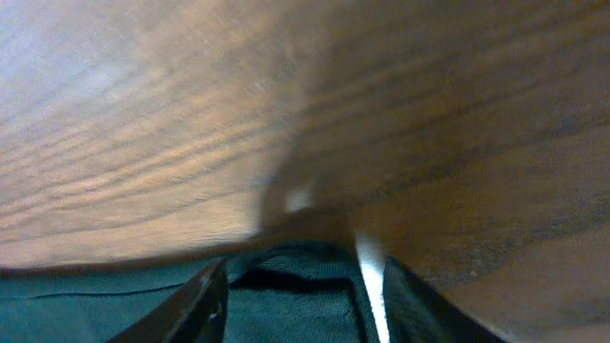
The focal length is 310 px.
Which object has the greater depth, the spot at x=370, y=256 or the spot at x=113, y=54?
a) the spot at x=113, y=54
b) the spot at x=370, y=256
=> a
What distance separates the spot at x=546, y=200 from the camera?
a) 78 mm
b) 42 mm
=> a
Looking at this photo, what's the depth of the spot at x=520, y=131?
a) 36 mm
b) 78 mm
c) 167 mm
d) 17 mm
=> b
